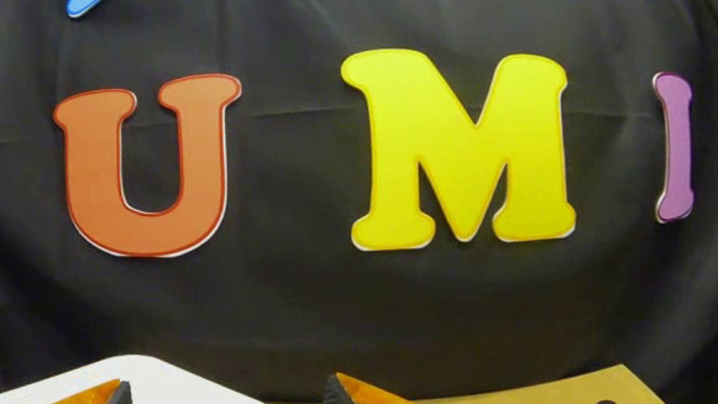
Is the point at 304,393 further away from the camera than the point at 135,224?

Yes.

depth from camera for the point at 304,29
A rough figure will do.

52 cm, roughly.

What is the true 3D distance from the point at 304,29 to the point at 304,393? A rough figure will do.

My estimate is 63 cm.

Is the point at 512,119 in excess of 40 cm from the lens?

Yes.

